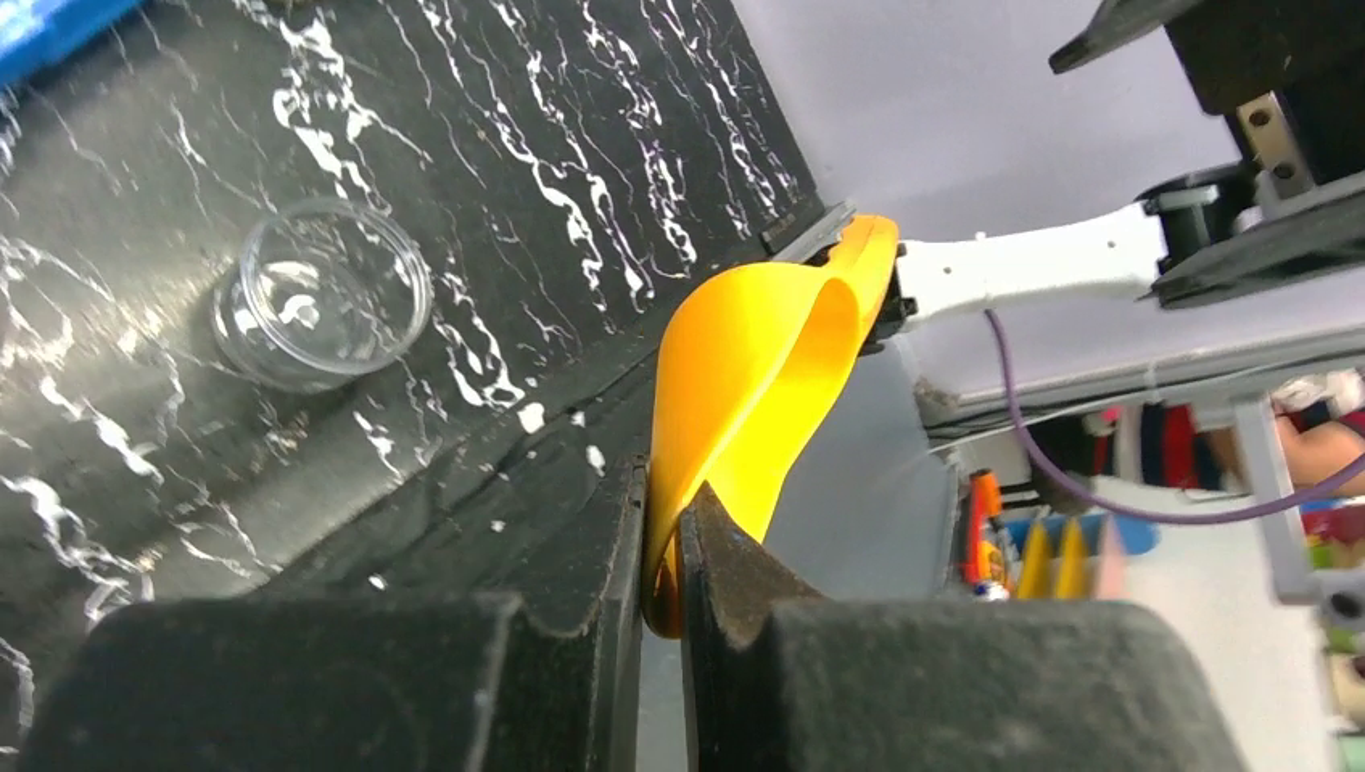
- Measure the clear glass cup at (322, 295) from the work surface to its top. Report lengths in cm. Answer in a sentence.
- Its top is 5.5 centimeters up.
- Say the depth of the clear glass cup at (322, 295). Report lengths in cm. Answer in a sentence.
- The clear glass cup at (322, 295) sits about 37.2 centimeters away.
